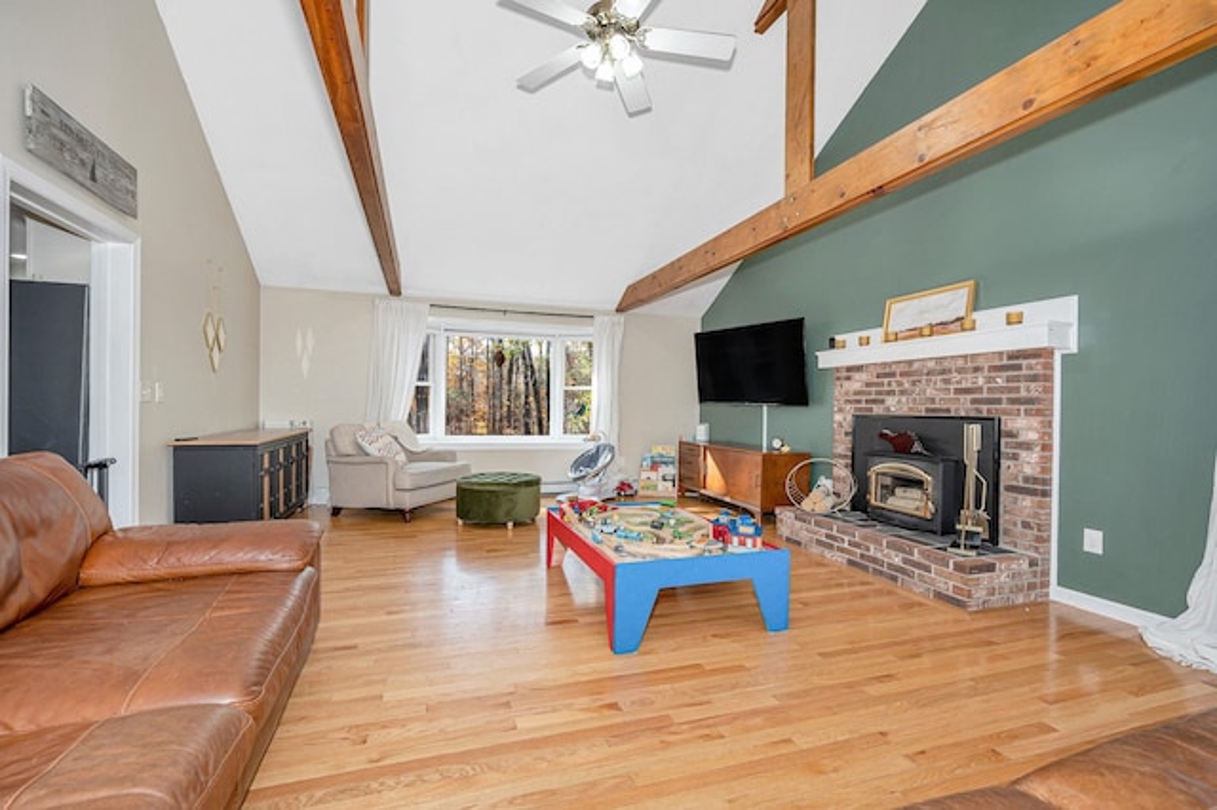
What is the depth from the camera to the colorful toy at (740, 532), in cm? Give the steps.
Edge pixels: (710, 529), (762, 529)
True span across the view ≈ 25.5 cm
Span in pixels = 762 - 710 = 52 px
Focal length ≈ 570 px
Depth = focal length · true span / span in pixels = 570 · 25.5 / 52 = 279.5 cm
